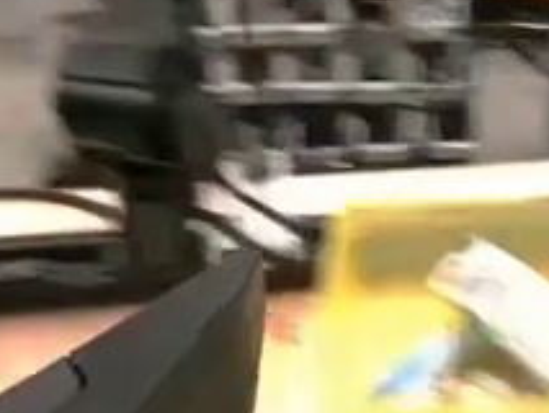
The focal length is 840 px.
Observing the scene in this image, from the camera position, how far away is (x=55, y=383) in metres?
0.073

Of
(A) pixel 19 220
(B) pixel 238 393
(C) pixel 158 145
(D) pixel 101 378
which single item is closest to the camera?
(D) pixel 101 378

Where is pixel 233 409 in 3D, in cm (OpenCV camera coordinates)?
(-0.4, 2.2, 9.4)

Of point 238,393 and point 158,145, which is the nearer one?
point 238,393

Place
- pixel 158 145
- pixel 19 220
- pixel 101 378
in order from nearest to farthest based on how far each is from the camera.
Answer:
pixel 101 378 → pixel 158 145 → pixel 19 220

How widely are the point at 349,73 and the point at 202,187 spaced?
172.8 centimetres

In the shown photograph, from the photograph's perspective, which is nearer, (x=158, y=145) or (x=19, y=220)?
(x=158, y=145)

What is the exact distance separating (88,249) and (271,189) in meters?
0.139

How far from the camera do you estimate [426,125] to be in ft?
7.472

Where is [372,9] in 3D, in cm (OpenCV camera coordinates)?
(26.1, -52.1, 214.9)

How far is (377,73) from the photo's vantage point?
7.248 feet

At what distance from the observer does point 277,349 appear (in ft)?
1.558

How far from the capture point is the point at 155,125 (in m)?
0.483

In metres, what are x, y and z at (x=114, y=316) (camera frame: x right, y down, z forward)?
(-0.092, 0.064, 0.518)

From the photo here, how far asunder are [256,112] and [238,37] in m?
0.202

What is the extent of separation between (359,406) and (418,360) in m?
0.078

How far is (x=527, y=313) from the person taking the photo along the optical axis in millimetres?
381

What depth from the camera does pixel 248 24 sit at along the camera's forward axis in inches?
83.18

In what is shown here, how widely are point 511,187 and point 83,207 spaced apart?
1.077 feet

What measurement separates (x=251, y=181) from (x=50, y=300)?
0.170 metres

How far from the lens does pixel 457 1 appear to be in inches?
81.38

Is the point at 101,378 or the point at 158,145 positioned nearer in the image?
the point at 101,378

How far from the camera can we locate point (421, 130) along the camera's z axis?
2274mm
